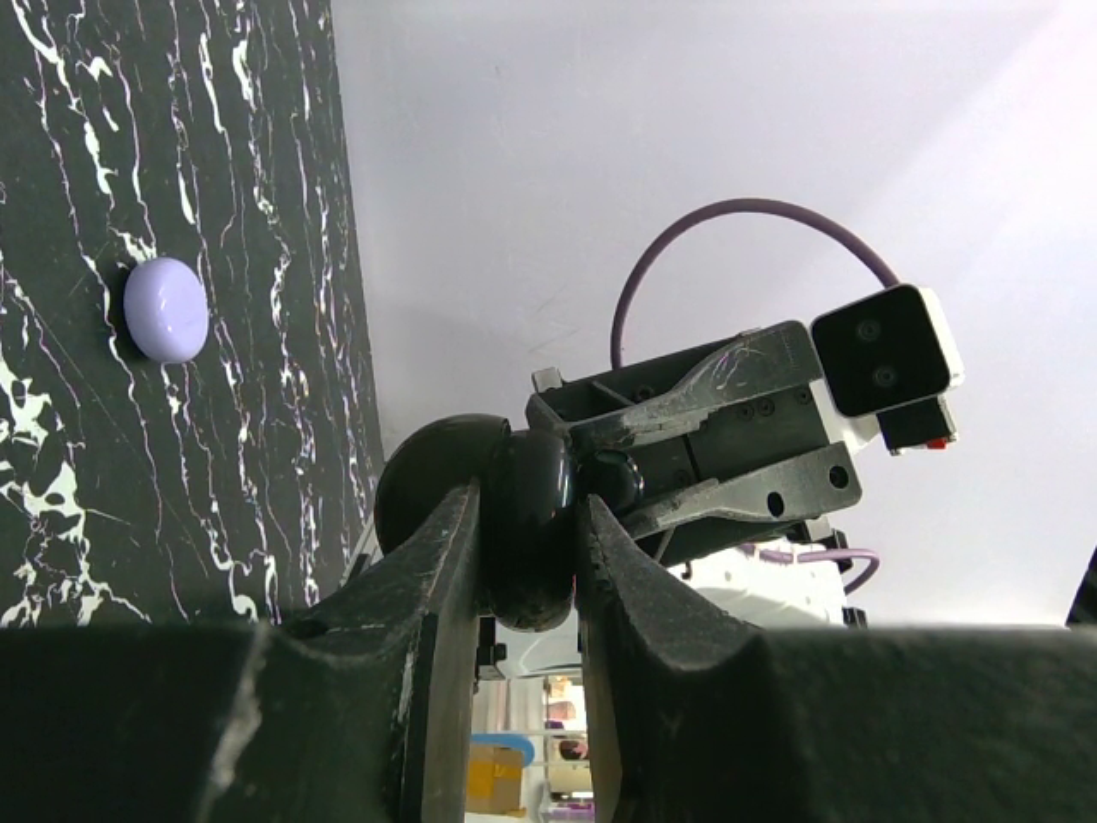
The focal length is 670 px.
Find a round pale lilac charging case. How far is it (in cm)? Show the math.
Position in the image: (165, 304)
Edge pixels: (166, 258), (166, 362)
Size in the image = 362 − 258 = 104 px
Physical size ≈ 4.8 cm
Depth = focal length × physical size ÷ size in the image = 670 × 4.8 ÷ 104 = 30.9 cm
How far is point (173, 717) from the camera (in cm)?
3.4
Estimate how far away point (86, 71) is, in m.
0.278
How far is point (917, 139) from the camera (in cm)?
68.5
